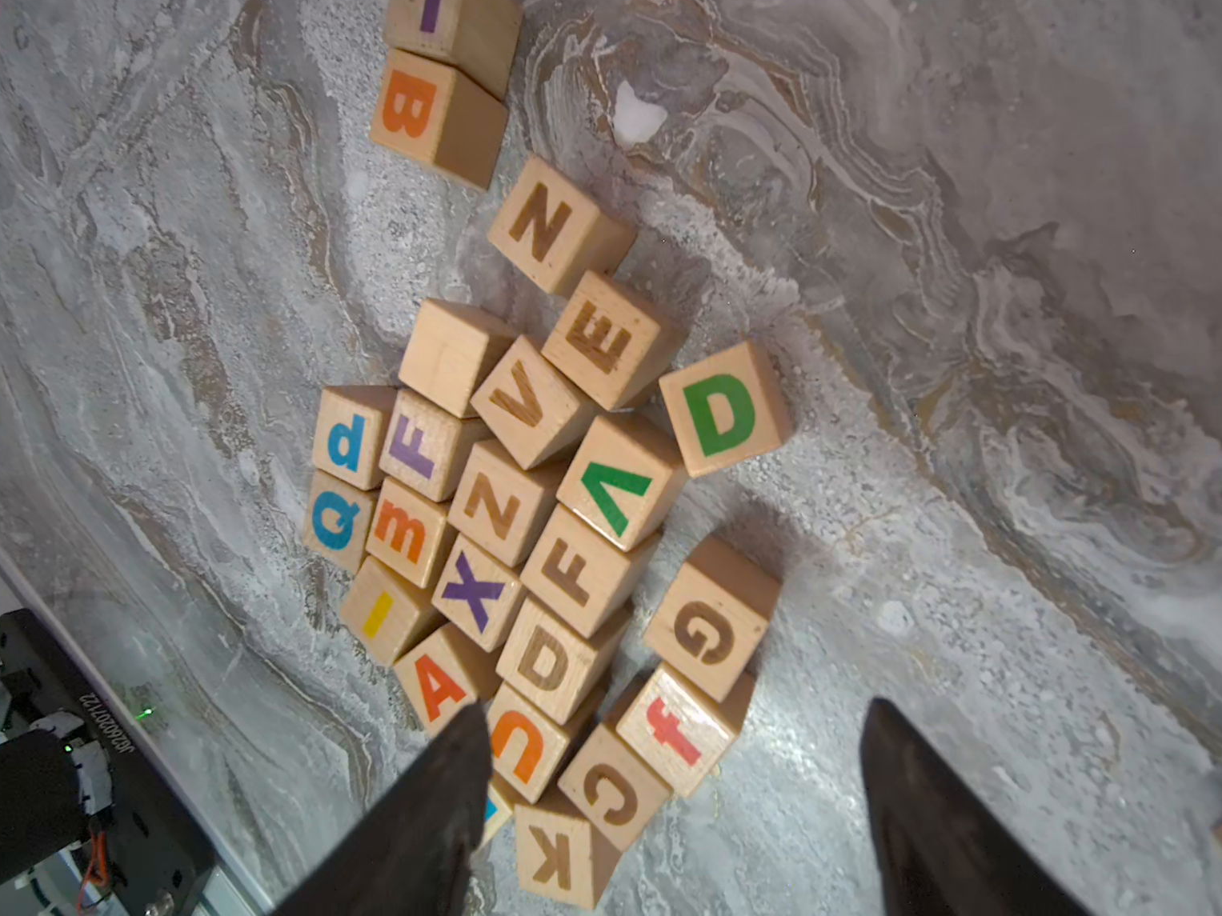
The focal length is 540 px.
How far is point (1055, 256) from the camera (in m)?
0.150
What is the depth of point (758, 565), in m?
0.183
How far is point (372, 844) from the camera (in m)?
0.067
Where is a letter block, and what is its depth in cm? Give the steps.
Pixel: (558, 238)
Endpoints: (526, 275), (586, 195)
Size in pixels = sqrt((586 - 526)**2 + (275 - 195)**2) = 100 px
True size ~ 2.9 cm
Distance from the camera = focal length * true size / size in pixels = 540 * 2.9 / 100 = 15.7 cm
